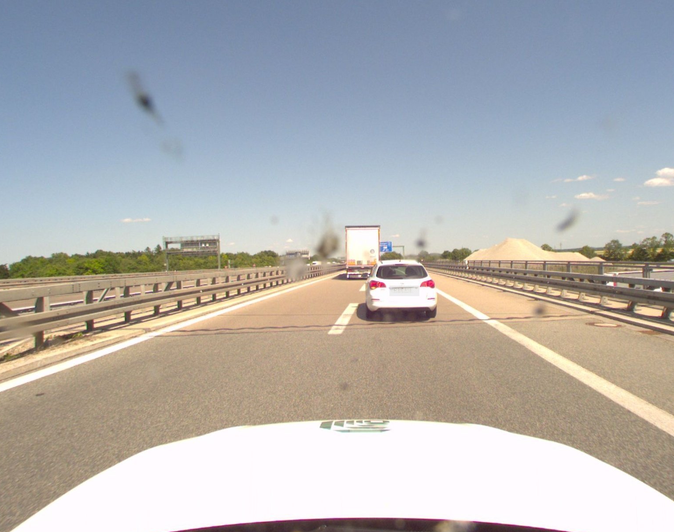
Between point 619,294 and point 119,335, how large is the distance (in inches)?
456

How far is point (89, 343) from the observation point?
7782 millimetres

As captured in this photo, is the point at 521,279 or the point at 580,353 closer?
the point at 580,353

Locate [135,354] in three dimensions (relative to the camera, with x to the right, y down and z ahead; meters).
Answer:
(-3.38, 1.46, 7.31)

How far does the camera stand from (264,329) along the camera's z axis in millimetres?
9386

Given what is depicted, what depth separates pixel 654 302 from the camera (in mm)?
9104

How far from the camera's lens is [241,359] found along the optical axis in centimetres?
667

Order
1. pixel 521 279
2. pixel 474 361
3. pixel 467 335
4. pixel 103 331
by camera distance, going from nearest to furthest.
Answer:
1. pixel 474 361
2. pixel 467 335
3. pixel 103 331
4. pixel 521 279

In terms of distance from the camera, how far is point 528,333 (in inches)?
321

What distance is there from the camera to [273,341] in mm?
7999

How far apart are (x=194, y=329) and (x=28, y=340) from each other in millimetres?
2988

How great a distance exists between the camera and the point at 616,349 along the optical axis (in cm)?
671

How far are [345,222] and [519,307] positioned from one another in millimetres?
19906

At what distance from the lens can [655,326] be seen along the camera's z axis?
8357mm

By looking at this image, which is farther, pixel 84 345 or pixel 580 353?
pixel 84 345

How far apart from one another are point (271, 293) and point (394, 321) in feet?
34.9

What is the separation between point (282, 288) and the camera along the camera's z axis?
22.4 m

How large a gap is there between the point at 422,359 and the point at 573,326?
4476mm

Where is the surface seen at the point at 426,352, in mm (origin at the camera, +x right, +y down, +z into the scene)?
(1429, 1354, 6789)

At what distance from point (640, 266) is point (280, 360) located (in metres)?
10.8

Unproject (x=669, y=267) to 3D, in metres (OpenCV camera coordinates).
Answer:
(8.34, 0.03, 10.45)

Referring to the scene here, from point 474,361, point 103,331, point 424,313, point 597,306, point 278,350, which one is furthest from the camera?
point 597,306

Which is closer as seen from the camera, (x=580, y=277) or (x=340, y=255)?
(x=580, y=277)
